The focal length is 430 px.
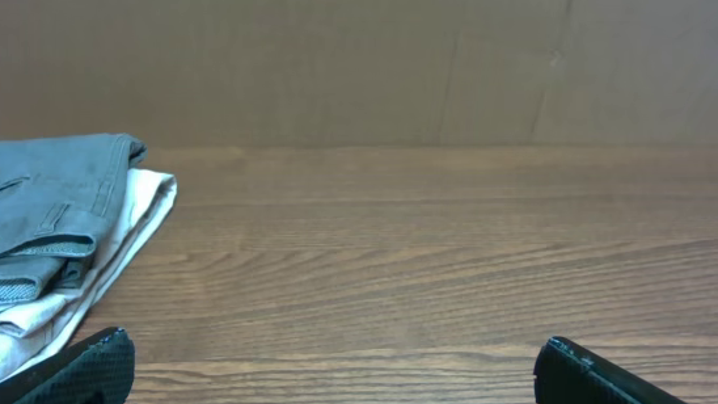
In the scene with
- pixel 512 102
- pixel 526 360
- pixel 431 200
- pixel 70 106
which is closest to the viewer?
pixel 526 360

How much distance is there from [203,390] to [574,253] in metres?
0.350

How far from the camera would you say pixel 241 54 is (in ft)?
1.726

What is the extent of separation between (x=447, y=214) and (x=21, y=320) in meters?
0.379

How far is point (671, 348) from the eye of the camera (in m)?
0.323

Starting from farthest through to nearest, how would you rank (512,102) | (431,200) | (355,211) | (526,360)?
1. (512,102)
2. (431,200)
3. (355,211)
4. (526,360)

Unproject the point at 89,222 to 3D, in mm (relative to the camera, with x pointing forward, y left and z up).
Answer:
(292, 191, -14)

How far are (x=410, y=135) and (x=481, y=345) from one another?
36.8 centimetres

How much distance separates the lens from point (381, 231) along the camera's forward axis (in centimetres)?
43.4

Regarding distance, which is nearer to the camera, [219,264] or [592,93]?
[219,264]

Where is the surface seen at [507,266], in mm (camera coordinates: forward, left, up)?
(396, -136, -59)

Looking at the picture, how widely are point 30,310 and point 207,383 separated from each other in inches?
4.75

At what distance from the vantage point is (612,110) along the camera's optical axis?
64.3 centimetres

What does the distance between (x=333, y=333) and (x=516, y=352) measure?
0.436 ft

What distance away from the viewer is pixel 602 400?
75 millimetres

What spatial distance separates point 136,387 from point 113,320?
6.9 centimetres

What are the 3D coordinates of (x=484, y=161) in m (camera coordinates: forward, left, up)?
(0.594, -0.171, 0.055)

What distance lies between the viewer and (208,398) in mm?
262

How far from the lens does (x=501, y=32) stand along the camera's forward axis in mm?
557

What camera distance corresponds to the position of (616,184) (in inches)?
21.84

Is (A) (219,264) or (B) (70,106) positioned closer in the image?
(A) (219,264)

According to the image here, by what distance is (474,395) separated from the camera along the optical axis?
278 mm

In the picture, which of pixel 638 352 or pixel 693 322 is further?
pixel 693 322
